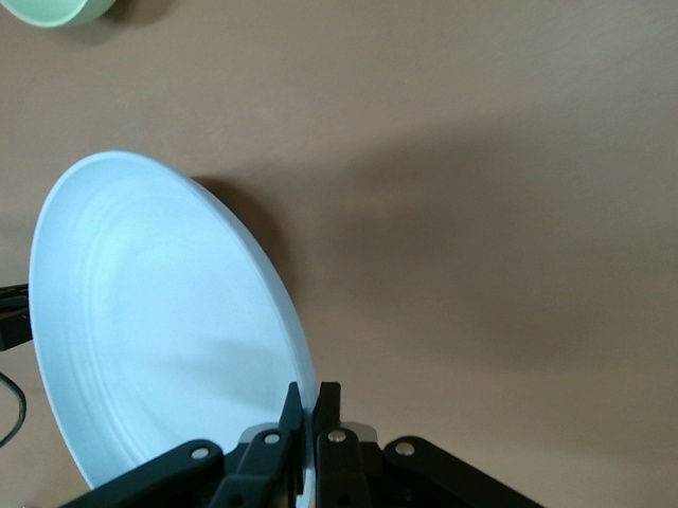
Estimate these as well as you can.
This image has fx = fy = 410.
Relative to the camera, pixel (x=425, y=318) sits at a depth of 0.365 m.
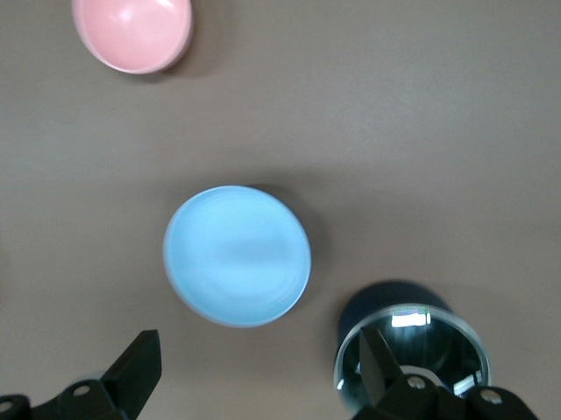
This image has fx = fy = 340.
Relative to the camera, pixel (x=340, y=303) sits at a depth of 0.472 m.
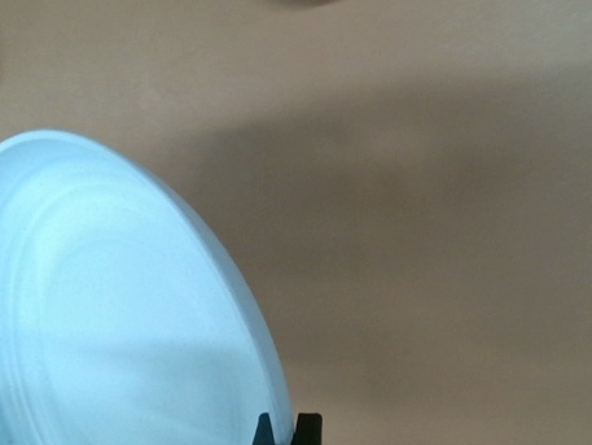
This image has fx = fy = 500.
Relative to the camera, pixel (x=31, y=314) sits at a depth of 0.227 m.
